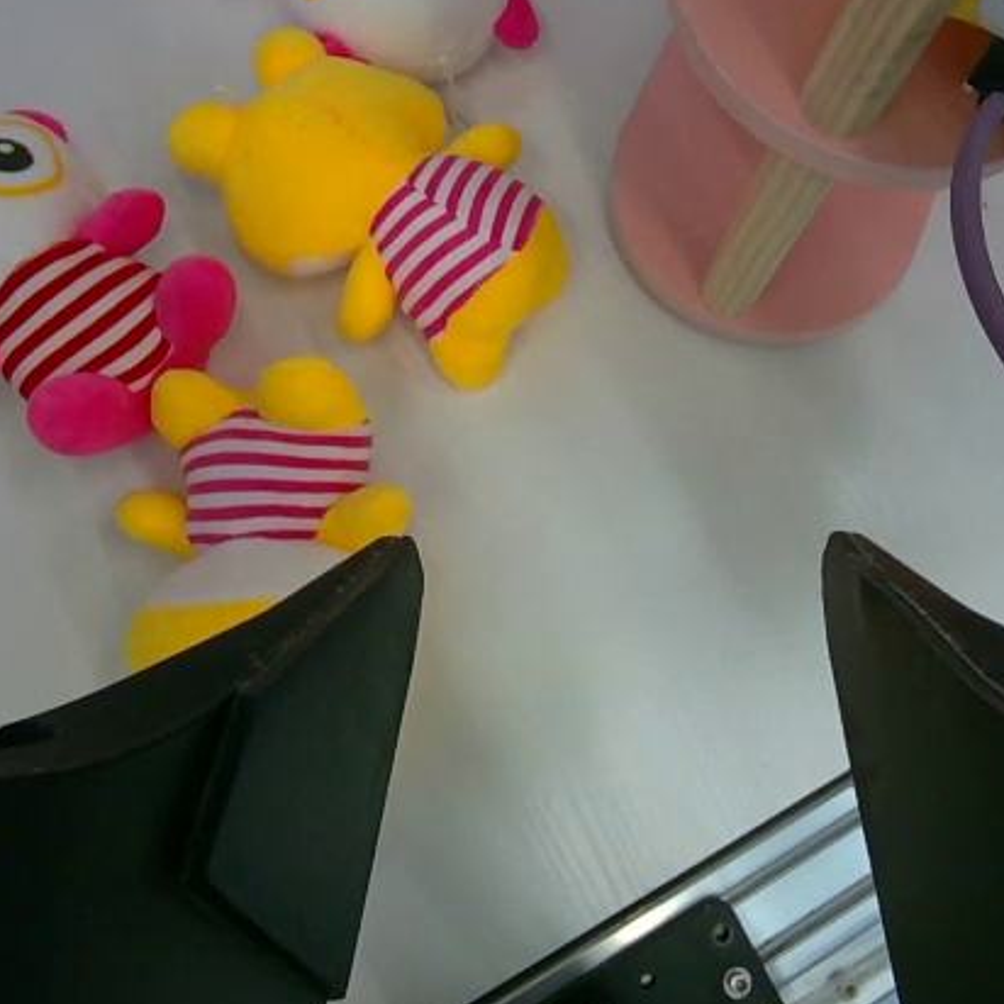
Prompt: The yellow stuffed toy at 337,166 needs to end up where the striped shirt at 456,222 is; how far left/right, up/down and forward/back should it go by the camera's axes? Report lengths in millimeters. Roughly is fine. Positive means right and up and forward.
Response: +57, -27, -2

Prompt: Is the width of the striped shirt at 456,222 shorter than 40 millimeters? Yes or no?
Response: No.

